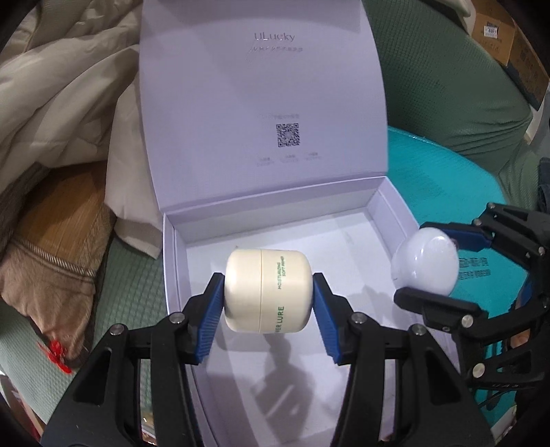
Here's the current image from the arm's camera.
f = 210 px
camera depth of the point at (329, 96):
14.8 centimetres
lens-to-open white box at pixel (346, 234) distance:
21.3 centimetres
